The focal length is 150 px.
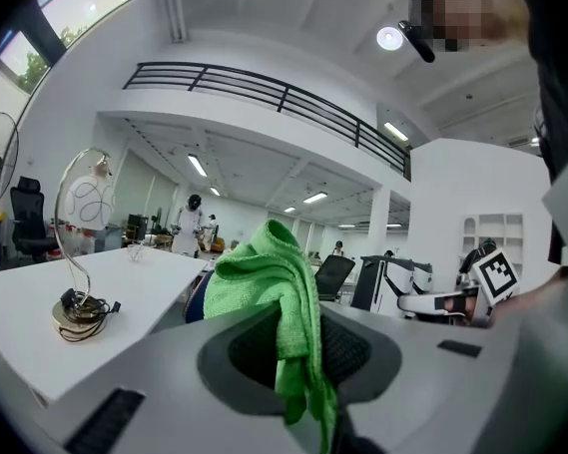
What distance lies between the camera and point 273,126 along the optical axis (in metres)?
1.971

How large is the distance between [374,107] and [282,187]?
11.201 feet

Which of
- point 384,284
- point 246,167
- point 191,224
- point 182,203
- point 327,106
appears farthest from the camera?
point 182,203

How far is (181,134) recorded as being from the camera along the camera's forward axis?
254.7 centimetres

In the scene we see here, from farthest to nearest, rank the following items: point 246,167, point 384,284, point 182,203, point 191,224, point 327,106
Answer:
point 182,203
point 246,167
point 327,106
point 191,224
point 384,284

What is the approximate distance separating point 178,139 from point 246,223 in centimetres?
401.7

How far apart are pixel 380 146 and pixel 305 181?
79.70 inches

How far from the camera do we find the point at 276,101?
2.197 meters

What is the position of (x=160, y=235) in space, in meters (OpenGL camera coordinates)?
(-4.470, -0.301, -4.631)

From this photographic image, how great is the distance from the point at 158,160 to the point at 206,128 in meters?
2.825

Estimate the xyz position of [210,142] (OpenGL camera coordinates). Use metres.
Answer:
(-1.548, 1.770, -2.768)

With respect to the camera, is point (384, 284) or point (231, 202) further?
point (231, 202)

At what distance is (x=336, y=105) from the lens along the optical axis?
8.716 ft

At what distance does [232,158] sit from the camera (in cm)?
339.3

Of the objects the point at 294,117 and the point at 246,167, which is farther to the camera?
the point at 246,167

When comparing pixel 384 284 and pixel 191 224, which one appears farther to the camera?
pixel 191 224

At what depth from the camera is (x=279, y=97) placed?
214.9cm

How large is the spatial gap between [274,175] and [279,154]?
107.9 cm

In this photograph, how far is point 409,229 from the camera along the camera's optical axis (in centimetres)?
267.1

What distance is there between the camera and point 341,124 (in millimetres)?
2463

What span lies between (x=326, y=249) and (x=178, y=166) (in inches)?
247.61

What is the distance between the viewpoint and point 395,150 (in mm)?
2992

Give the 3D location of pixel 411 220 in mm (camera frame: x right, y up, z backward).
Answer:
(2763, 167, -2661)
